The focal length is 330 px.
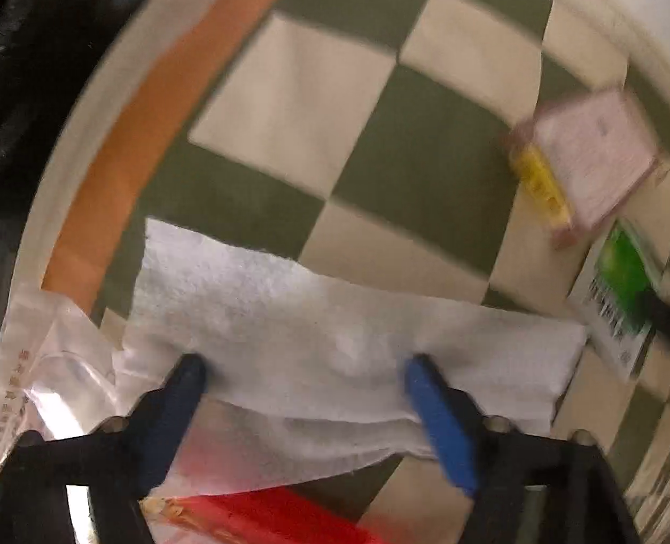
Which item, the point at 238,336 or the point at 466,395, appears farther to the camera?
the point at 238,336

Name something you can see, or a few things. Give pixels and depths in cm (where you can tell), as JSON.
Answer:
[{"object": "red packet", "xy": [280, 542], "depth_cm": 9.7}, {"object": "green-and-white checked cloth", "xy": [425, 157], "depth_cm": 11.5}, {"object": "sachet", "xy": [623, 291]}, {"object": "box", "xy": [585, 163]}, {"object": "clear plastic bag", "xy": [34, 361]}, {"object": "white paper towel", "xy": [329, 328], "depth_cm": 10.9}]

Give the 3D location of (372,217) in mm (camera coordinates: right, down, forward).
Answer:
(13, -19, 112)

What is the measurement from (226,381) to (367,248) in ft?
0.223

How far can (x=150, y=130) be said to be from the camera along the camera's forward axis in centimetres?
10.6

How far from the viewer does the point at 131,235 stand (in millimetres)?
104

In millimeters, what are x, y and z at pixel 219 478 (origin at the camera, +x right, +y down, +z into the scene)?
(-42, 80, 102)

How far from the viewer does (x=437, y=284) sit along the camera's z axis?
114mm

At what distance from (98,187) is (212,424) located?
0.103 m

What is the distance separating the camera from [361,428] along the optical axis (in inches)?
4.25

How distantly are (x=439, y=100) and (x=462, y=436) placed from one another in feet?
0.393

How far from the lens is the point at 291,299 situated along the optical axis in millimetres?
108

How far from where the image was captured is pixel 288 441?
0.345 feet

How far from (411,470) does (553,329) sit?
0.082m

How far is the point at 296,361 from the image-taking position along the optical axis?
0.357 ft

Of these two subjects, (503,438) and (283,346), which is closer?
(503,438)

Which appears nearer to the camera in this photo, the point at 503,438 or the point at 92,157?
the point at 503,438

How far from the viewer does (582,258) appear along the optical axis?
0.389 feet
